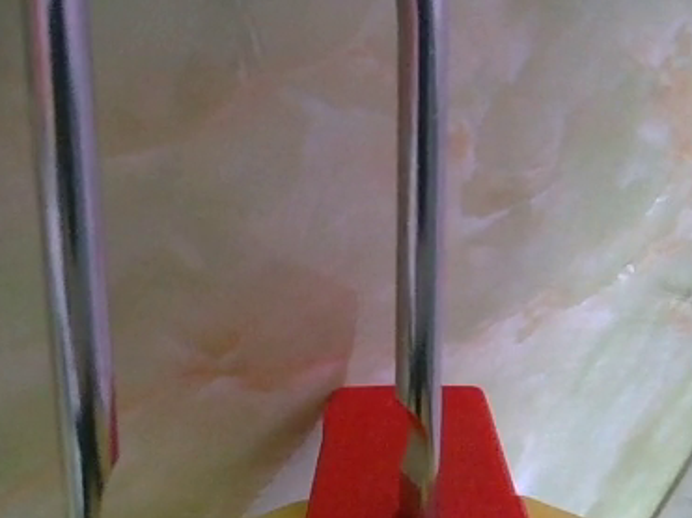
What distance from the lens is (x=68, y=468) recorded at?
7.2 cm

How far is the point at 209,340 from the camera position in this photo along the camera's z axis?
0.252 ft

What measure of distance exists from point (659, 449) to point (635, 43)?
0.19m

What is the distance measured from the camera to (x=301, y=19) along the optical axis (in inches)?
2.53

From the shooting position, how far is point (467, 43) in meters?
0.08

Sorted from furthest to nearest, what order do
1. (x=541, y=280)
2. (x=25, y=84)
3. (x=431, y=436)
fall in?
(x=541, y=280) > (x=431, y=436) > (x=25, y=84)

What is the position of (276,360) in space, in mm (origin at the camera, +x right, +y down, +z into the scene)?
(-8, 12, 86)

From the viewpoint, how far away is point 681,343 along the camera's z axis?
199 millimetres

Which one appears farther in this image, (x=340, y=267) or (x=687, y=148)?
(x=687, y=148)

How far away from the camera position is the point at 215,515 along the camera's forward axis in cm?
9.3

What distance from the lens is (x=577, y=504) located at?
0.21 m

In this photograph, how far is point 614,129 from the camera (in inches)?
4.41

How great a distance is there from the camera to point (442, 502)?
68 mm

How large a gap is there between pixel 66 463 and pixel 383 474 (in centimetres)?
3.1

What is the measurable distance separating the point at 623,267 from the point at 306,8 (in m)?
0.10

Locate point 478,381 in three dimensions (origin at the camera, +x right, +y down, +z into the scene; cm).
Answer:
(2.3, 2.1, 12.4)

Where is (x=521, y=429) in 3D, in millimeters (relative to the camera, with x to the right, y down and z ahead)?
(36, 35, 149)

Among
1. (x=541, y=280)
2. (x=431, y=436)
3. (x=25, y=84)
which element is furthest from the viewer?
(x=541, y=280)

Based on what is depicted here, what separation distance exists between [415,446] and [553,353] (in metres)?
0.07

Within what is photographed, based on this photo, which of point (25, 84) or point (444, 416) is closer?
point (25, 84)

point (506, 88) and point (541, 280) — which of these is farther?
point (541, 280)
